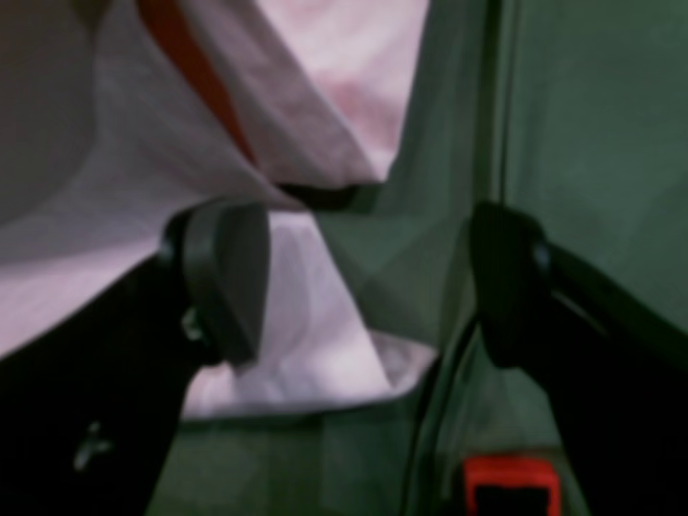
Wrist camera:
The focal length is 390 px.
Please report the distance between the lens and the spot at 426,41. Give it in inches. Round it. Leave out the unit.
4
How far into the scene is the spot at 92,171, counting from the camera, in inches? Round it. Leave out the unit.
5
What's the camera's distance to the spot at 208,449, in inches? Round it. Leave out the unit.
5
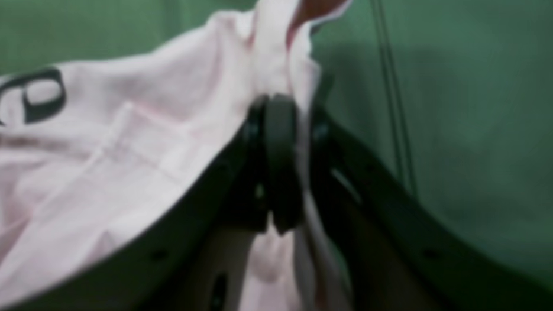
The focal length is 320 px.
Please report the distance between the lens and the spot at 398,196. Give it in inches. Round it. Leave out the unit.
3
How far into the scene is the spot at 16,0, counting from the camera, in inches? Round it. Leave out the unit.
10
What's the camera's distance to the spot at 278,0, in inches? Round it. Leave out the unit.
5
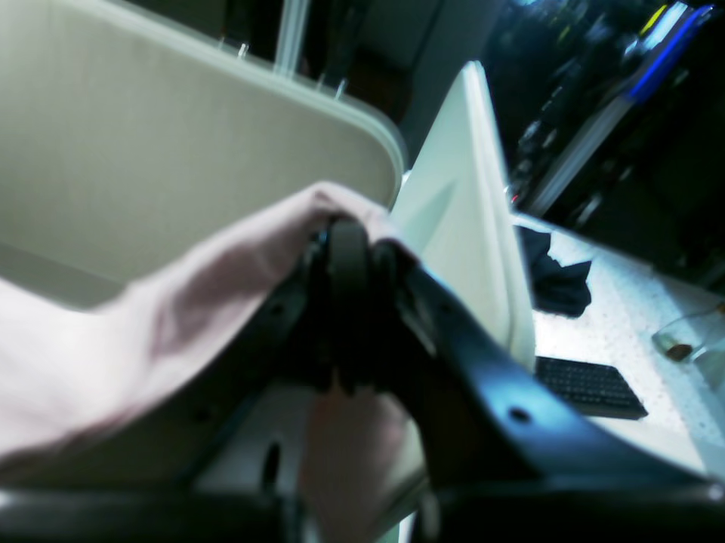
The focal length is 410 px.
Please report the distance between the lens and the spot at 106,285. Give it in inches. Round it. Leave out the unit.
22
How far into the scene is the spot at 537,198, counting from the camera, in inches? Round it. Leave out the unit.
63
What's the camera's distance to the spot at 590,56, in inches? Round it. Leave out the unit.
52
